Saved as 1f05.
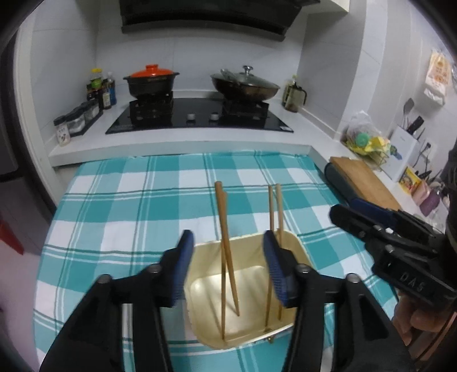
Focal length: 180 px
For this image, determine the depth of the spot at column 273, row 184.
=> 49.7 centimetres.
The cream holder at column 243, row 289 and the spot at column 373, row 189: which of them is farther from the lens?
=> The spot at column 373, row 189.
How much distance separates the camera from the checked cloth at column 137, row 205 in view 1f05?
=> 37.7 centimetres.
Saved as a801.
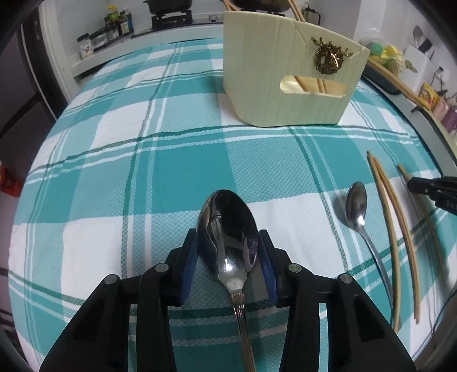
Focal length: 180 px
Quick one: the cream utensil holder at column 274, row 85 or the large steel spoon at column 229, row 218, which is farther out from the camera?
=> The cream utensil holder.
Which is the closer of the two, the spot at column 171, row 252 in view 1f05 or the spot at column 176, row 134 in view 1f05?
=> The spot at column 171, row 252 in view 1f05.
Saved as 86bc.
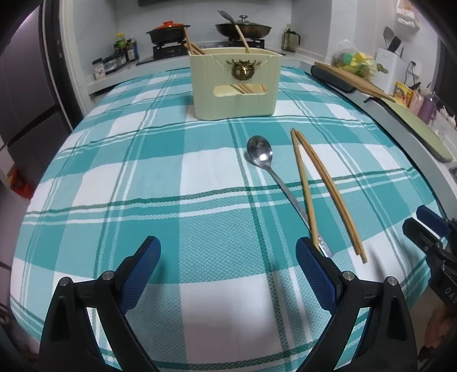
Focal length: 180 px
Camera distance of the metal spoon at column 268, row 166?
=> 22.5 centimetres.
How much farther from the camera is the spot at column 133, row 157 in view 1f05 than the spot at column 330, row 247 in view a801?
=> 38.5 centimetres.
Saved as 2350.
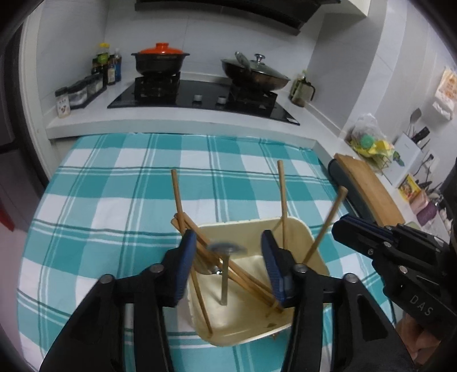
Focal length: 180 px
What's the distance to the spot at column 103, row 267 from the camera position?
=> 21.7 centimetres.
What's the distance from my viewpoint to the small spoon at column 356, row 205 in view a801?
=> 11.8 centimetres.
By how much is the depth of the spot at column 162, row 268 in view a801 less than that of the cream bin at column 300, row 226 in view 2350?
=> 14.1 centimetres.
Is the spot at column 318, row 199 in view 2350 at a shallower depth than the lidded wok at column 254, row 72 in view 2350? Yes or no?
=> Yes.
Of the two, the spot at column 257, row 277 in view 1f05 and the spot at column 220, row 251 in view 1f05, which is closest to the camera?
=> The spot at column 220, row 251 in view 1f05.
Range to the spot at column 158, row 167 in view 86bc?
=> 22.6 centimetres.
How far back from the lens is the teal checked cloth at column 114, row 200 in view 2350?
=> 31.0 centimetres.
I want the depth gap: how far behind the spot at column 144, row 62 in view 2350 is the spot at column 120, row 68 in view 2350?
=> 19.0 centimetres.
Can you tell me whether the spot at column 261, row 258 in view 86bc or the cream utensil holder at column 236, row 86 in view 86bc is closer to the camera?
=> The spot at column 261, row 258 in view 86bc.
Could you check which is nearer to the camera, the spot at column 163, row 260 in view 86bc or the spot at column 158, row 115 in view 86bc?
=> The spot at column 163, row 260 in view 86bc.
